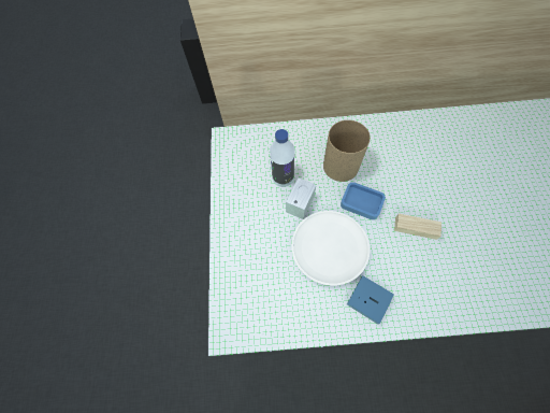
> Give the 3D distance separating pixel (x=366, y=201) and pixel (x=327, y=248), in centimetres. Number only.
17
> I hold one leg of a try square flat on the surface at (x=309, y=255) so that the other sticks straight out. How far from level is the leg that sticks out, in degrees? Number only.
90
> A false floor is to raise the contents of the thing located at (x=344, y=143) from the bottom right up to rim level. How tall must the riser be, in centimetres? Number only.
13
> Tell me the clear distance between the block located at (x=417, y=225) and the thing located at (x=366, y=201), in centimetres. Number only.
4
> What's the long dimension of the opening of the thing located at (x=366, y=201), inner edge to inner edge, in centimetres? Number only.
9
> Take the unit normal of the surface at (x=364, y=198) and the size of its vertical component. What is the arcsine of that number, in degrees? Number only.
88
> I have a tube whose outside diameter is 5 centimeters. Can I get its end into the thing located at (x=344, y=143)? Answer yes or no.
yes
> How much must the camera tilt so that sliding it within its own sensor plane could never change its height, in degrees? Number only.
25
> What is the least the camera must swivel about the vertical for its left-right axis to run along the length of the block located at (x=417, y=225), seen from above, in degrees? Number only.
14
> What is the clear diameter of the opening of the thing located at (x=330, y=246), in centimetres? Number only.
18
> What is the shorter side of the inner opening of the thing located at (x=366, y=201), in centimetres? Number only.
6
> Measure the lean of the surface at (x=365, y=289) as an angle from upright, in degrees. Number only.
90
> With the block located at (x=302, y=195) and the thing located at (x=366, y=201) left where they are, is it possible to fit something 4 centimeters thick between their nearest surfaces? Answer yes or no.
yes
